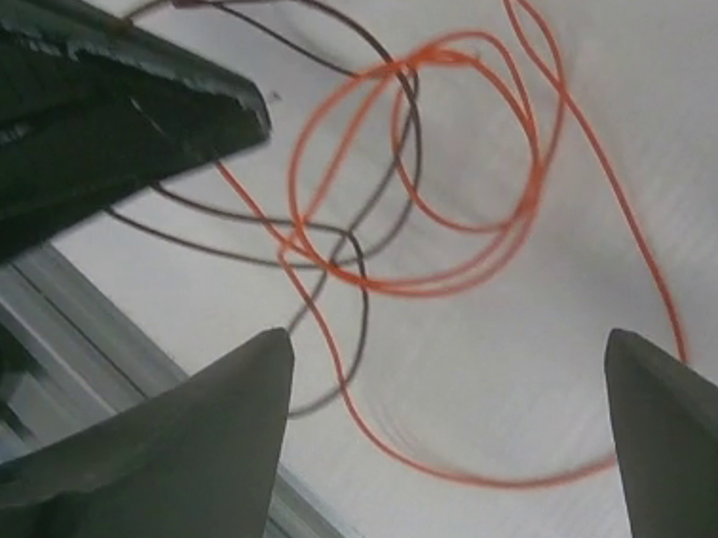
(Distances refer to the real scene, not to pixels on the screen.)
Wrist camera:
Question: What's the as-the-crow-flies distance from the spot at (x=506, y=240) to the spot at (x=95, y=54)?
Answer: 5.6 inches

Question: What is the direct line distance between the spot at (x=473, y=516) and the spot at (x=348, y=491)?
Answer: 2.0 inches

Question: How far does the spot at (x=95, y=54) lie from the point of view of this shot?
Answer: 5.8 inches

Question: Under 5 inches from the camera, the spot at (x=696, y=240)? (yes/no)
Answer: No

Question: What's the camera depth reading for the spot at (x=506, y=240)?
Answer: 9.7 inches

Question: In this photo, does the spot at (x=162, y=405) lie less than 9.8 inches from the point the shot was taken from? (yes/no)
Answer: Yes

